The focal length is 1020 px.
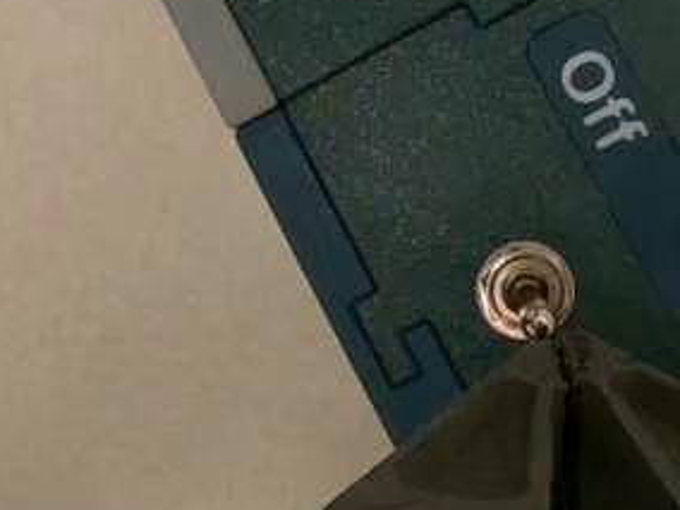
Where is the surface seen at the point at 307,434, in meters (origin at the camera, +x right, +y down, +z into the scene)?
(-0.005, 0.031, 0.181)

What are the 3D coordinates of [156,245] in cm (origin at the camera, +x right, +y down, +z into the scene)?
(-3.1, -0.2, 18.7)

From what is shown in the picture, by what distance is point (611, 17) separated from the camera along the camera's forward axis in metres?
0.17

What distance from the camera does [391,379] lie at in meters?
0.18

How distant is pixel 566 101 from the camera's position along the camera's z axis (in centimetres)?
17.0

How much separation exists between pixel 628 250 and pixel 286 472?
7.1 centimetres

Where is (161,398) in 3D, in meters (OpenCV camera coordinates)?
(-0.030, 0.025, 0.187)

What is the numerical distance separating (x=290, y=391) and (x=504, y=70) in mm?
67

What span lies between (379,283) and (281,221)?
0.02 m

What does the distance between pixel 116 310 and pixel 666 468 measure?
0.12 m

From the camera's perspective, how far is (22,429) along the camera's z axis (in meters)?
0.19

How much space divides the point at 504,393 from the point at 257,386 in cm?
7.9

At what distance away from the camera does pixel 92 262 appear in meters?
0.19

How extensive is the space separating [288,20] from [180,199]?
0.04 metres

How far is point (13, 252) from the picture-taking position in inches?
7.60

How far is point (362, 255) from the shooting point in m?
0.18

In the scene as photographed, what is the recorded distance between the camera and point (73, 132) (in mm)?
191

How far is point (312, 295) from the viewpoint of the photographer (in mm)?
181
